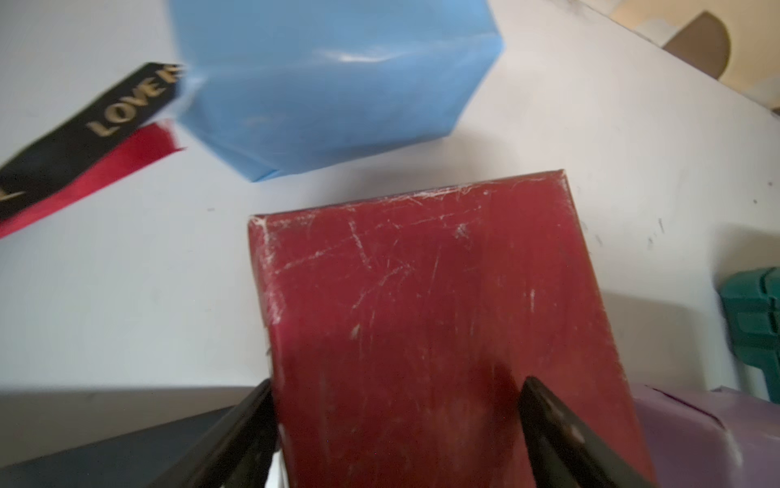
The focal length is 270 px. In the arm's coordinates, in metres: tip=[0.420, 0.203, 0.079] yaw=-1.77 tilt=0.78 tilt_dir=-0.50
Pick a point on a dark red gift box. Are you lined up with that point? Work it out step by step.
Dark red gift box: pixel (422, 317)
Where the gripper would land if lowered straight down: (398, 394)
Gap right in the image ~ 0.004 m
Gap up in the image ~ 0.024 m
Image right, in the arm's axes = (cos(yaw), sin(yaw)) = (cos(-1.77), sin(-1.77)) = (-0.198, -0.980)
Image up, in the arm's axes = (-sin(yaw), cos(yaw)) = (0.980, -0.198)
Move = gap right * image right + gap up * image up = 0.004 * (-0.198, -0.980) + 0.024 * (0.980, -0.198) = (0.023, -0.009) m
Target = tip + move = (0.420, 0.203) + (0.023, -0.009) = (0.443, 0.194) m
Length of the move = sqrt(0.023**2 + (-0.009)**2) = 0.025 m
Lined up (within 0.02 m)? 0.025 >= 0.02, so no
